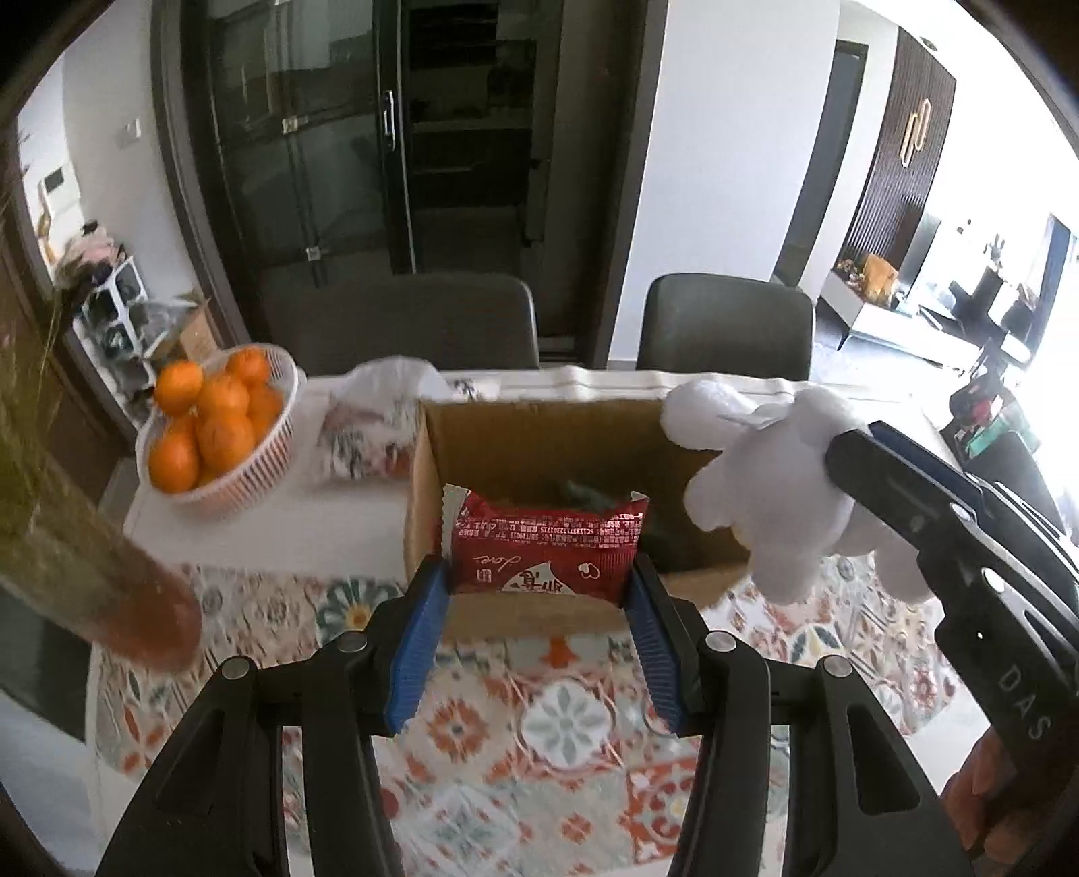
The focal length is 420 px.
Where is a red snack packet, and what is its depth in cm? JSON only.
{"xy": [547, 548], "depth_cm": 10.5}
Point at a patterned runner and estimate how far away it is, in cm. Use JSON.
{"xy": [567, 729], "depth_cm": 29.7}
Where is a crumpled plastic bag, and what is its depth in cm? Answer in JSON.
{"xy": [378, 419], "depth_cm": 41.2}
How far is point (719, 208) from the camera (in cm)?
108.6
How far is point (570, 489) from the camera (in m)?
0.34
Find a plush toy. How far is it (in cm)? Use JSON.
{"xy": [769, 486], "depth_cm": 11.3}
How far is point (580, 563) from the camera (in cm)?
10.5
